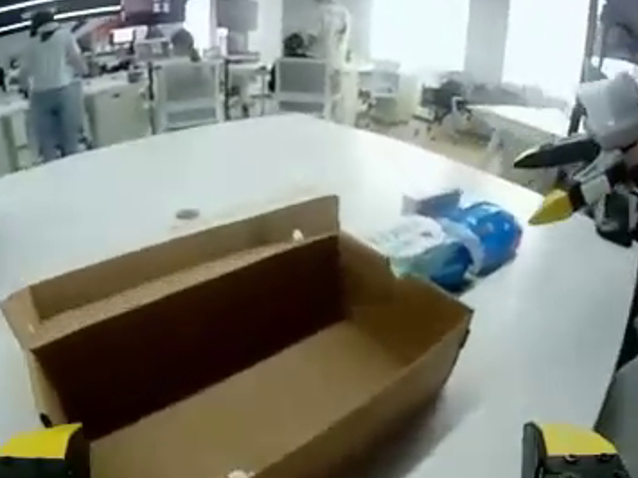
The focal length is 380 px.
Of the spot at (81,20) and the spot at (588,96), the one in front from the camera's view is the spot at (588,96).
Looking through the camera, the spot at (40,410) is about 15.8 cm away.
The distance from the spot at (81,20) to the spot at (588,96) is 651.0 cm.
